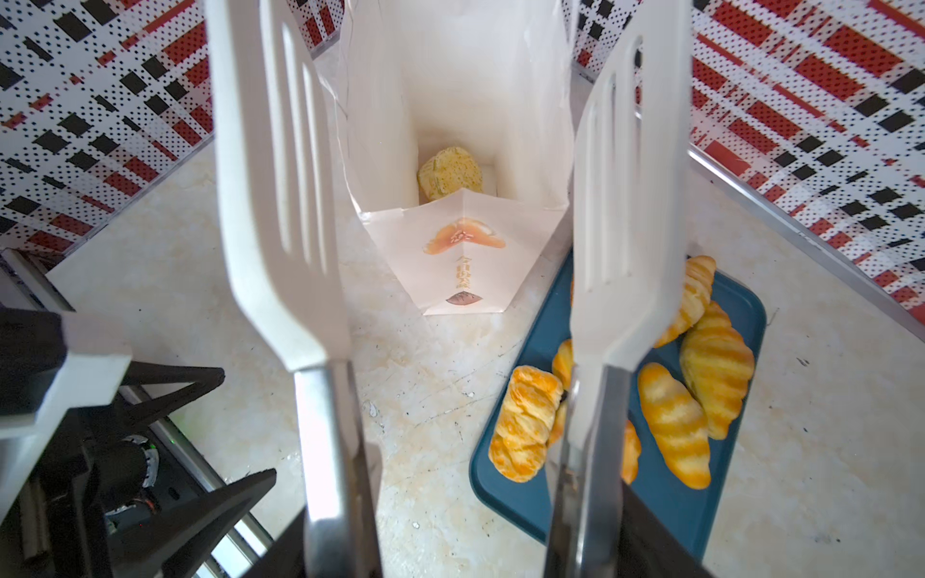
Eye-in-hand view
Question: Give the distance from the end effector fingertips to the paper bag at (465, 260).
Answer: 16.7cm

